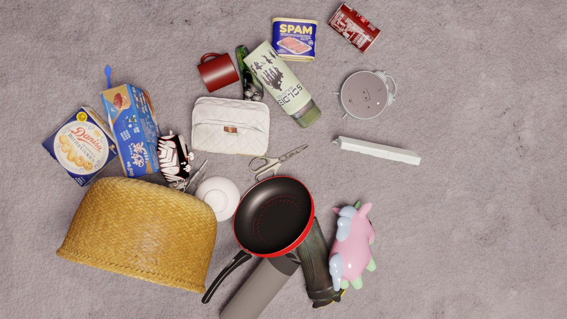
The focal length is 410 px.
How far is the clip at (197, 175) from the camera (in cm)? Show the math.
Opposite edges: (208, 160), (188, 193)
Physical size: about 9.9 cm
Size in the image = sqrt((208 - 188)^2 + (193 - 160)^2) = 39 px
Depth = focal length * physical size / size in the image = 410 * 9.9 / 39 = 104.1 cm
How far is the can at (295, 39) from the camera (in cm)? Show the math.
Opposite edges: (272, 39), (315, 39)
Physical size: about 10.9 cm
Size in the image = 315 - 272 = 43 px
Depth = focal length * physical size / size in the image = 410 * 10.9 / 43 = 103.9 cm
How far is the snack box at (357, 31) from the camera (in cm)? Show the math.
Opposite edges: (335, 12), (373, 43)
Physical size: about 12.5 cm
Size in the image = sqrt((373 - 335)^2 + (43 - 12)^2) = 49 px
Depth = focal length * physical size / size in the image = 410 * 12.5 / 49 = 104.6 cm
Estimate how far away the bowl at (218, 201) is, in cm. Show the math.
Opposite edges: (203, 180), (233, 213)
Physical size: about 11.4 cm
Size in the image = sqrt((233 - 203)^2 + (213 - 180)^2) = 45 px
Depth = focal length * physical size / size in the image = 410 * 11.4 / 45 = 103.9 cm
